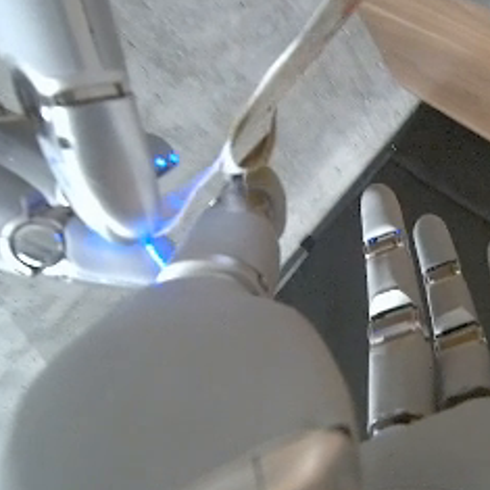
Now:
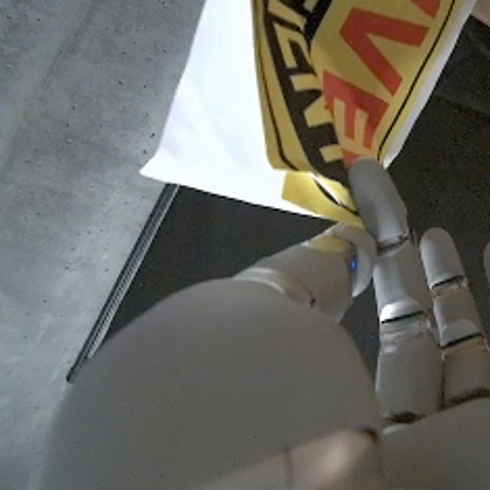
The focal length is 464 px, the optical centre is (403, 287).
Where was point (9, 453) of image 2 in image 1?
out of view
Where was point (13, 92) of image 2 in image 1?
hidden
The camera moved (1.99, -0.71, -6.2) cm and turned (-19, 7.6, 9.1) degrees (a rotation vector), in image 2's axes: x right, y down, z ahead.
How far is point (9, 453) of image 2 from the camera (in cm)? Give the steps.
Same point in image 1: out of view, so can't triangulate
Depth ≈ 105.7 cm
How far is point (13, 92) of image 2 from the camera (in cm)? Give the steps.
Same point in image 1: hidden, so can't triangulate
Depth ≈ 68.2 cm
